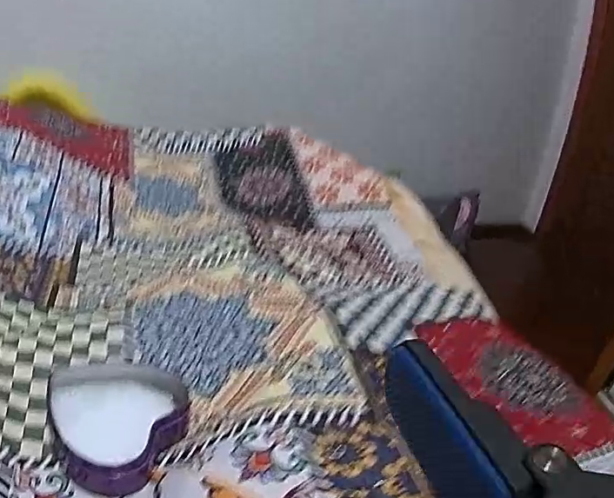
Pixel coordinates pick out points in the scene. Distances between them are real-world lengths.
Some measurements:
What's the straight distance from the spot at pixel (474, 486) over to the spot at pixel (22, 223)?
approx. 60.7 cm
Is the camera closer to the spot at pixel (22, 223) than to the spot at pixel (603, 126)? Reply YES or NO.
YES
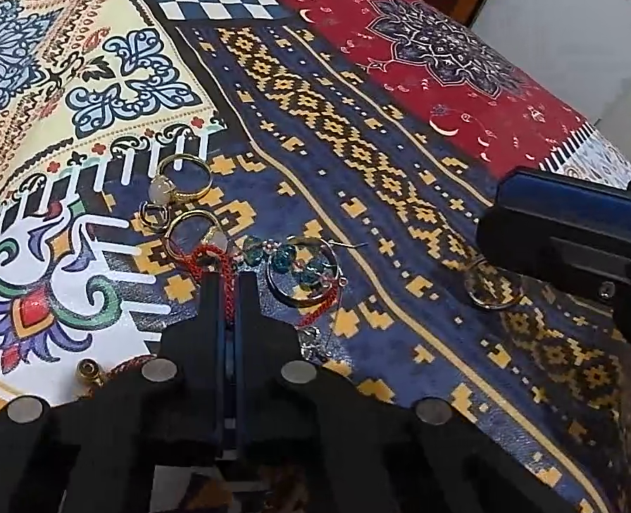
What's the straight distance from the spot at pixel (309, 437) over to the spot at pixel (11, 469)?
approx. 5.1 cm
Is the camera closer to the spot at pixel (11, 210) than to the spot at pixel (309, 437)? Reply YES or NO.
NO
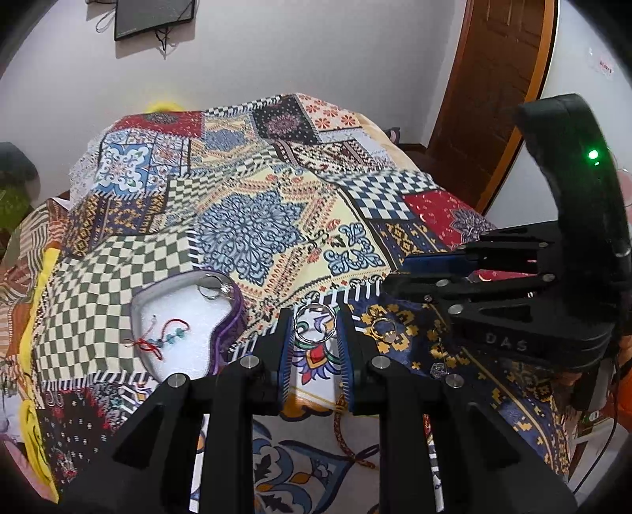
What's the straight distance from the spot at pixel (449, 322) over to the spot at pixel (233, 75)?
approx. 139.2 cm
Is the camera closer to the spot at pixel (253, 429) than to the spot at pixel (120, 348)? Reply YES or NO.
YES
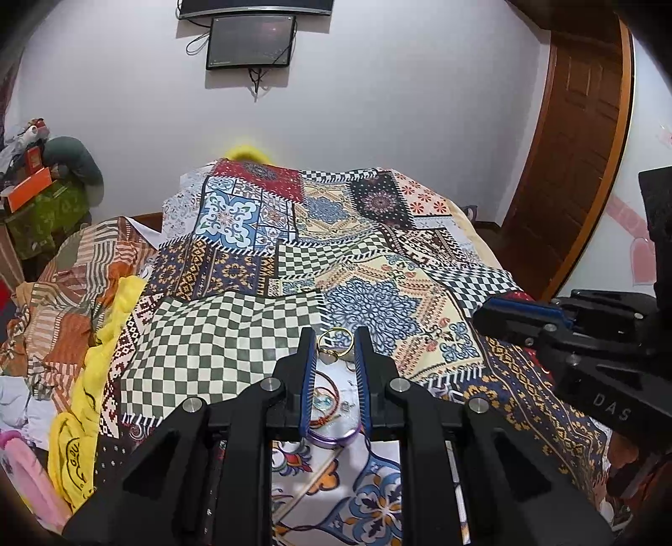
What's the straight distance from the spot at pixel (207, 396) over to the spot at pixel (346, 51)?
approx. 144.6 cm
Is the camera closer to the spot at pixel (190, 306) than to the spot at pixel (346, 51)? Reply YES or NO.
YES
